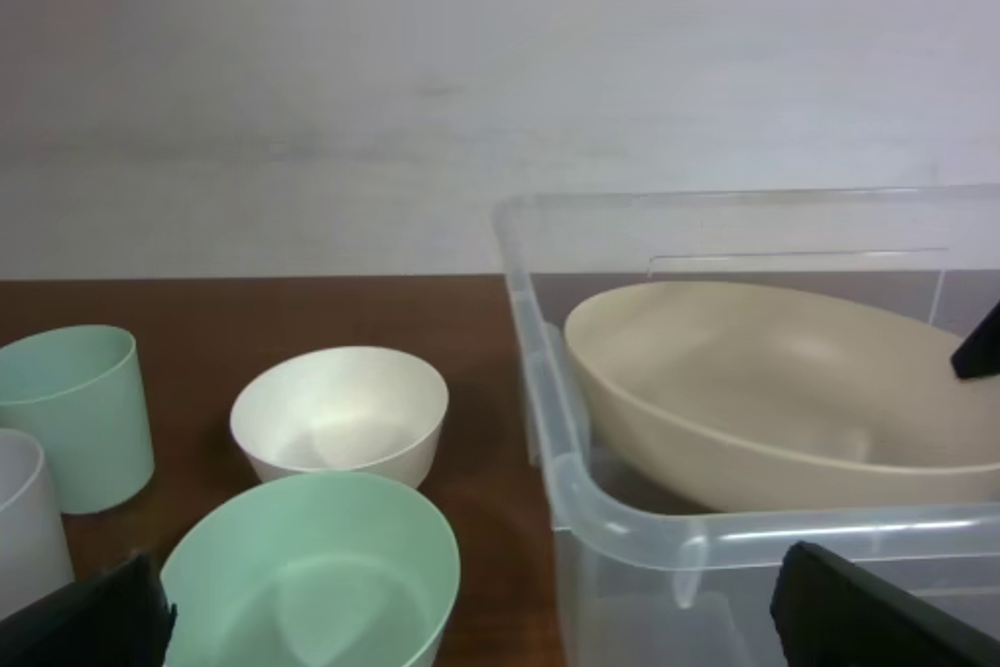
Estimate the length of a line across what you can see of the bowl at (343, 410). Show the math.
Real size ≈ 11.5 cm
Edges: (233, 409), (441, 418)
Apparent size = √((441 - 233)² + (418 - 409)²) = 208 px
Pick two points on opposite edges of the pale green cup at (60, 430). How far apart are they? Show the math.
Real size ≈ 9.9 cm
Edges: (44, 333), (74, 512)
Apparent size = √((74 - 44)² + (512 - 333)²) = 181 px
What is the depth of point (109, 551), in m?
0.32
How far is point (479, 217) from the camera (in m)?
0.61
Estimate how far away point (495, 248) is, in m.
0.62
